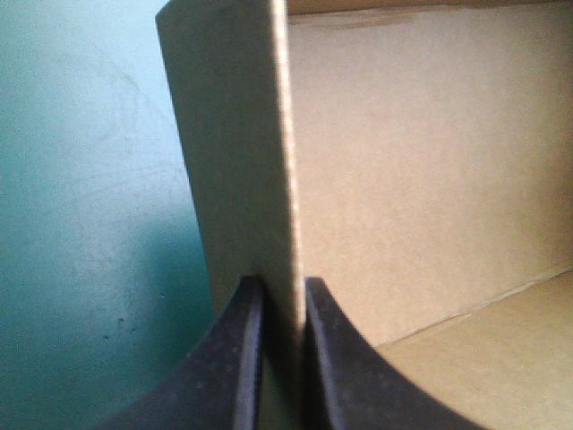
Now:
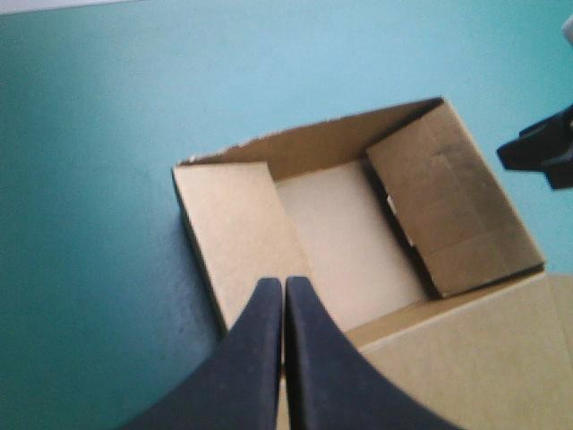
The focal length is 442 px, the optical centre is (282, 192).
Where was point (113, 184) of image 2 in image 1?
[69, 84]
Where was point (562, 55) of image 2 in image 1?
out of view
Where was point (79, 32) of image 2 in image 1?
out of view
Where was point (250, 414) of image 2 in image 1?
on the gripper
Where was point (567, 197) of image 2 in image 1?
out of view
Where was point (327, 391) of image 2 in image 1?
on the gripper
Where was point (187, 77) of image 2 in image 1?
out of view
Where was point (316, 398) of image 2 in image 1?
on the gripper
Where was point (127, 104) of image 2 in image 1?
out of view
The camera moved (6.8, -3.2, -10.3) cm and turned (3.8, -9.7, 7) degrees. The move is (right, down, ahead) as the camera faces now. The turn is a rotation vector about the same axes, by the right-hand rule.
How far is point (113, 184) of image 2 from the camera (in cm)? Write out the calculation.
Match in image 1: (69, 84)
Lens distortion: small
Corrected for the turn = (69, 84) rotated by (-3.8, 9.7, -7) degrees = (148, 141)
Disparity in y = 141 − 184 = -43 px
Pixels from centre = 141 − 192 = -51 px
Depth = (focal length × move down − pixels from centre × move ahead) / disparity = (442 × (-3.2) − (-51) × (-10.3)) / (-43) = (-1414.4 − 525.3) / (-43) = -1939.7 / (-43) = 45.1 cm
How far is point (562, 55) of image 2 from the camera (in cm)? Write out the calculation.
Match in image 1: out of view, so can't triangulate
Depth ≈ 63.4 cm
